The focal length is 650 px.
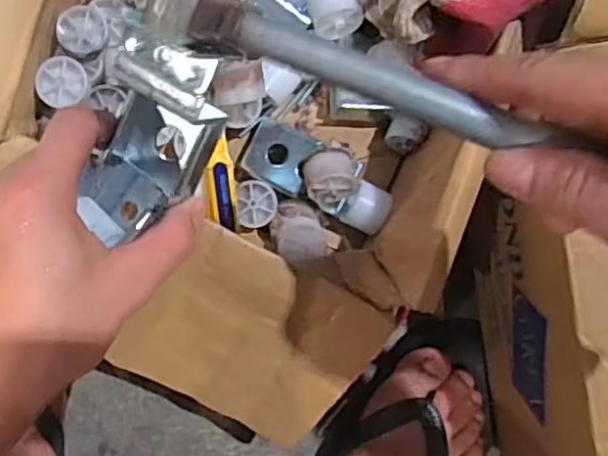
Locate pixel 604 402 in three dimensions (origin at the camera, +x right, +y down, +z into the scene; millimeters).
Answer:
(163, 96, 404)

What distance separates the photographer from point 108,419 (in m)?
0.51

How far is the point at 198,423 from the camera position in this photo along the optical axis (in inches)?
20.66

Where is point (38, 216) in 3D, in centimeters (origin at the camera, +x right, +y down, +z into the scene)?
(-10.3, -0.4, 24.0)

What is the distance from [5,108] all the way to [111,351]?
180 millimetres

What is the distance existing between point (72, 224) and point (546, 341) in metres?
0.31

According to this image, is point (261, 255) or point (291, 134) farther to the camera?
point (291, 134)

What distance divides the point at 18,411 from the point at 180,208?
107 millimetres

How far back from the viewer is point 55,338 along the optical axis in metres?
0.24

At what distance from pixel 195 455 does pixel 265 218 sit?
0.20 m

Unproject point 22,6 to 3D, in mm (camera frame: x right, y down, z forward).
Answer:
(-156, -123, 335)

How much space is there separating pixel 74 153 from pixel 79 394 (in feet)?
1.01

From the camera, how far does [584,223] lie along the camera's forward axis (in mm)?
228

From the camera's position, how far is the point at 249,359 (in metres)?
0.44

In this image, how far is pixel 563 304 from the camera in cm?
41.1

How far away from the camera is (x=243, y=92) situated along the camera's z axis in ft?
1.43

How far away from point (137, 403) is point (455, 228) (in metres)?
0.28

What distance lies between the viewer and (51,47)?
1.359ft

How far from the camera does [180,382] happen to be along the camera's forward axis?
0.45m
